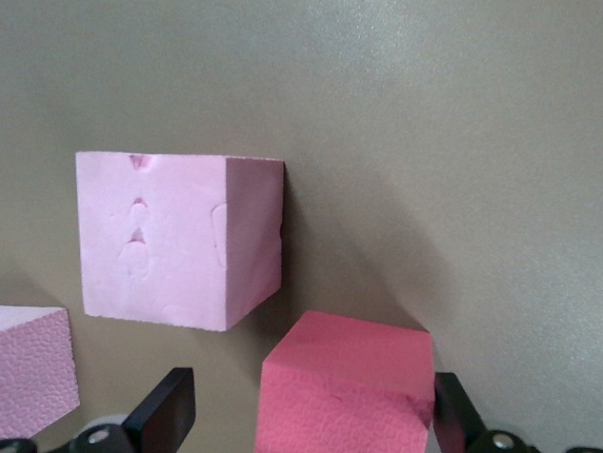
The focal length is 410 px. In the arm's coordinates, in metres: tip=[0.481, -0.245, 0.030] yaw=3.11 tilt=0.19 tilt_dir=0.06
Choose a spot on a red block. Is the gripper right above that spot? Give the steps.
Red block: at (347, 413)
Going straight down, the gripper lands at: (314, 392)
Error right in the image ≈ 0.018 m
Error up in the image ≈ 0.006 m (measured parallel to the ground, though from here the point appears below the landing spot)
Image right, in the arm's axes = (cos(yaw), sin(yaw)) = (cos(3.11), sin(3.11)) = (-1.000, 0.032)
Image up, in the arm's axes = (-sin(yaw), cos(yaw)) = (-0.032, -1.000)
Move = error right × image right + error up × image up = 0.018 × (-1.000, 0.032) + 0.006 × (-0.032, -1.000) = (-0.018, -0.005) m
Target = tip + move = (0.481, -0.245) + (-0.018, -0.005) = (0.463, -0.250) m
Distance to move = √((-0.018)² + (-0.005)²) = 0.019 m
Lined up (within 0.02 m)? 0.019 < 0.02, so yes
